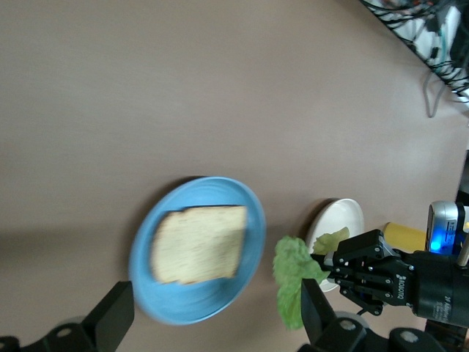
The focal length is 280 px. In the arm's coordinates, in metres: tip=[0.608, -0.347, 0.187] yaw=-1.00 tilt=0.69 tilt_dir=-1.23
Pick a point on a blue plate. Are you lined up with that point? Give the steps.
Blue plate: at (173, 303)
Going straight down, the gripper lands at: (115, 204)
Offset right in the image ≈ 0.050 m
Offset up in the image ≈ -0.142 m
Image right, in the arm's axes = (cos(yaw), sin(yaw)) = (cos(-1.00), sin(-1.00)) = (0.540, -0.841)
Image up, in the arm's axes = (-sin(yaw), cos(yaw)) = (0.841, 0.540)
Move = offset right × image right + offset up × image up = 0.050 × (0.540, -0.841) + (-0.142) × (0.841, 0.540) = (-0.092, -0.119) m
Goal = tip + move = (0.608, -0.347) + (-0.092, -0.119) = (0.516, -0.466) m
Distance to move = √((-0.092)² + (-0.119)²) = 0.150 m
Lined up (within 0.02 m)? 0.150 ≥ 0.02, so no
